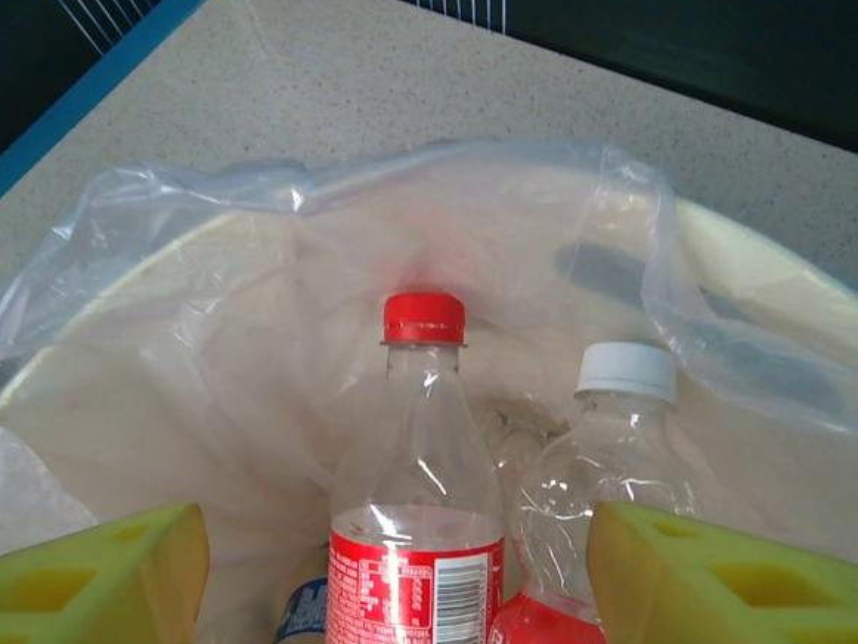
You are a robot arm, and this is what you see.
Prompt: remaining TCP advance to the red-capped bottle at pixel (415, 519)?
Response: About 0.07 m

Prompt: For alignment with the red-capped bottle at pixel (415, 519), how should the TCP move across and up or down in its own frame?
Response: Right by 0.01 m, down by 0.07 m

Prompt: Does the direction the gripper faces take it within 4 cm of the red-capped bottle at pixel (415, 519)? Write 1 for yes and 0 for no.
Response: 0

